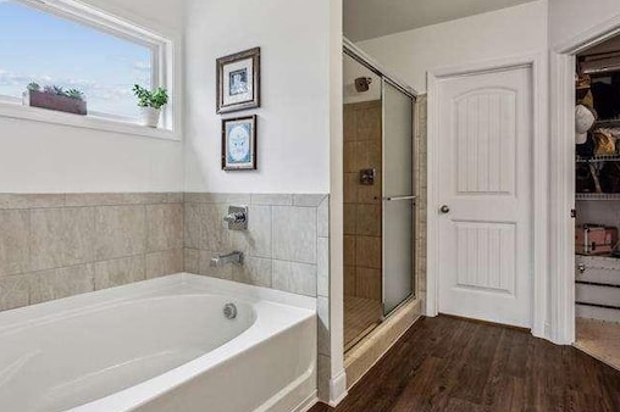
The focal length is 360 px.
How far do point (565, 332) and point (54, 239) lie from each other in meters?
3.20

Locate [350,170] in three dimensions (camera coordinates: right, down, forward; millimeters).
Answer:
(288, -256, 2521)

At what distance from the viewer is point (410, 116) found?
3.07 meters

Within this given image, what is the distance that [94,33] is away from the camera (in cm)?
204

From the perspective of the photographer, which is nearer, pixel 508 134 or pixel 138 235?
pixel 138 235

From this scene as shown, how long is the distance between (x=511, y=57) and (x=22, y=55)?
313 centimetres

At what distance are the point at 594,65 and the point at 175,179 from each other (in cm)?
346

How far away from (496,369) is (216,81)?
2430mm

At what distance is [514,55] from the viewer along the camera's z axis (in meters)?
2.69

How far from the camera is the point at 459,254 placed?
3.02 m

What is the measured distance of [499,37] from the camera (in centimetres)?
277

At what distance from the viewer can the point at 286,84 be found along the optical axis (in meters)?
1.89

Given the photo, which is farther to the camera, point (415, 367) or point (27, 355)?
point (415, 367)

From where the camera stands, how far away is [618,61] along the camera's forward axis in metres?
2.90

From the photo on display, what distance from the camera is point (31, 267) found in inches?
66.3

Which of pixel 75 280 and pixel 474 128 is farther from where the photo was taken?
pixel 474 128

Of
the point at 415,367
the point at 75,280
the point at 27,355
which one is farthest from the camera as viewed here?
the point at 415,367

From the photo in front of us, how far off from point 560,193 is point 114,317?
2.90 metres

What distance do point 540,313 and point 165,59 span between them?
10.5ft

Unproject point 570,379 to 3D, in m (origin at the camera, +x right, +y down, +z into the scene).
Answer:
(1.46, 0.97, 2.03)

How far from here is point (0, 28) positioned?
169cm

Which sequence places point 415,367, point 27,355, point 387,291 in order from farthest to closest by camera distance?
1. point 387,291
2. point 415,367
3. point 27,355

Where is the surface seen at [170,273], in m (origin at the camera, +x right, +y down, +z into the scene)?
(-0.90, 0.43, 2.31)
